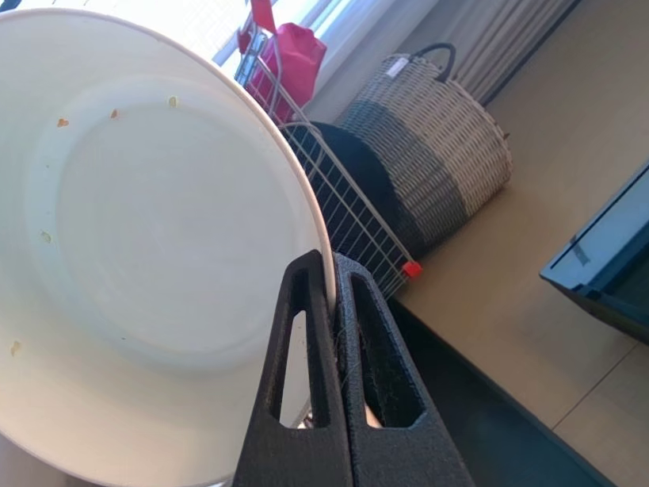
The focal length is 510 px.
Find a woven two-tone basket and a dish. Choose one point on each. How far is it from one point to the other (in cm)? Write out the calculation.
Woven two-tone basket: pixel (433, 137), depth ≈ 104.8 cm
Dish: pixel (99, 212), depth ≈ 15.9 cm
Gap in the image plane ≈ 46.5 cm
Depth gap = 104.8 - 15.9 = 88.9 cm
Straight-line distance = √(gap in the image plane² + depth gap²) = √(46.5² + 88.9²) = 100.3 cm
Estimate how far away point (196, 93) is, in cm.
13.3
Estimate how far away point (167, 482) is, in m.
0.143
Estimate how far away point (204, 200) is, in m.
0.150
